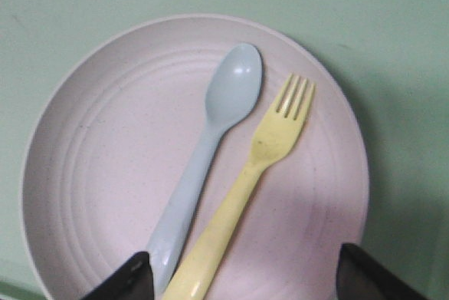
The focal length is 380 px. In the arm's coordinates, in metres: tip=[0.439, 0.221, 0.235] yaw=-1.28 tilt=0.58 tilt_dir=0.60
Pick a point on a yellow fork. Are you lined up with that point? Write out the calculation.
Yellow fork: at (278, 131)
Spot straight below the gripper: (286, 261)
Error right in the picture: about -0.002 m
Error up in the picture: about 0.075 m
Picture right, in the arm's axes = (cos(yaw), sin(yaw)) = (cos(-1.28), sin(-1.28)) = (0.287, -0.958)
Picture up, in the arm's axes = (-sin(yaw), cos(yaw)) = (0.958, 0.287)
Move = error right * picture right + error up * picture up = -0.002 * (0.287, -0.958) + 0.075 * (0.958, 0.287) = (0.071, 0.023) m
New position = tip + move = (0.439, 0.221) + (0.071, 0.023) = (0.510, 0.244) m
Distance to move = sqrt(0.071^2 + 0.023^2) = 0.075 m
Lined up (within 0.02 m)? 0.075 >= 0.02, so no
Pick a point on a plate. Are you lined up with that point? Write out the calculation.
Plate: at (115, 137)
Spot straight below the gripper: (286, 261)
Error right in the picture: about -0.107 m
Error up in the picture: about 0.079 m
Picture right, in the arm's axes = (cos(yaw), sin(yaw)) = (cos(-1.28), sin(-1.28)) = (0.287, -0.958)
Picture up, in the arm's axes = (-sin(yaw), cos(yaw)) = (0.958, 0.287)
Move = error right * picture right + error up * picture up = -0.107 * (0.287, -0.958) + 0.079 * (0.958, 0.287) = (0.045, 0.125) m
New position = tip + move = (0.439, 0.221) + (0.045, 0.125) = (0.484, 0.346) m
Distance to move = sqrt(0.045^2 + 0.125^2) = 0.133 m
Lined up (within 0.02 m)? 0.133 >= 0.02, so no
